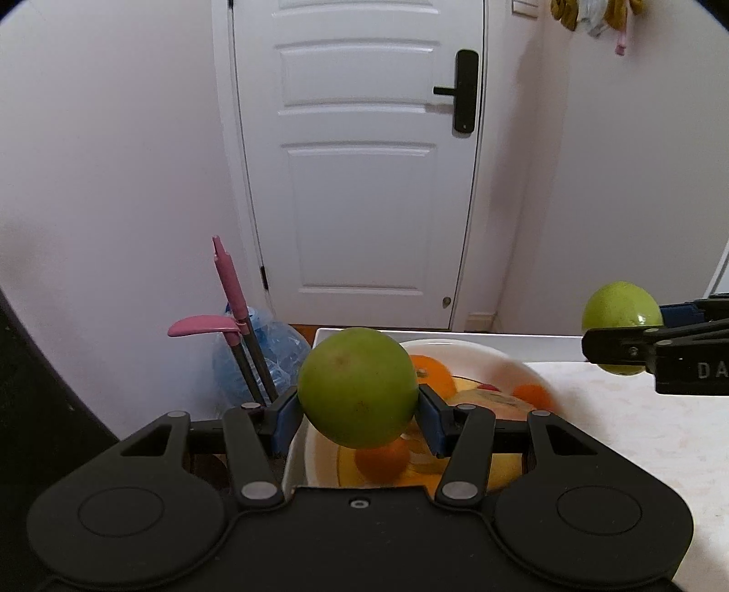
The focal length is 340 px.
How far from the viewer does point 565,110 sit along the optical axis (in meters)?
0.673

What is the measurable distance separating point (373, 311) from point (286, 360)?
2.158ft

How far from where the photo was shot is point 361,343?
0.129 meters

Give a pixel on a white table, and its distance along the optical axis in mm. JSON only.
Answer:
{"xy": [638, 433], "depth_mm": 234}

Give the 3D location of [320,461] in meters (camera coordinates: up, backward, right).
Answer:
(-0.096, -0.209, -0.026)

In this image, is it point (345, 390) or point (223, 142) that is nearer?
point (345, 390)

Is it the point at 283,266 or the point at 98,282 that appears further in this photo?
the point at 283,266

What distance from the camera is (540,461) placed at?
0.067m

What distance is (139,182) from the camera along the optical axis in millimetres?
595

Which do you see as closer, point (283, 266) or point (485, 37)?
point (485, 37)

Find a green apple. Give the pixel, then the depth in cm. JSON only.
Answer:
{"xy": [358, 387], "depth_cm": 11.8}

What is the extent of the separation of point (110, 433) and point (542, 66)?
132.9cm

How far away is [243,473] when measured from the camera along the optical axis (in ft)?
0.217

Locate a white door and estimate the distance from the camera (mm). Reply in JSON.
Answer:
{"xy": [360, 160], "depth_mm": 1014}

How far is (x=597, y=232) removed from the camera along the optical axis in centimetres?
63.2

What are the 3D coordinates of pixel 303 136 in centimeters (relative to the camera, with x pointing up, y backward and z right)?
(57.3, -97.1, -18.1)

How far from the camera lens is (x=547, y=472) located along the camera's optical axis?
0.201ft

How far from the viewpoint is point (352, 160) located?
101.7 cm

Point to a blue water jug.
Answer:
(274, 351)

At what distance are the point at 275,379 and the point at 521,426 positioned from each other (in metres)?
0.738

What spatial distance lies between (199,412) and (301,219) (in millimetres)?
736
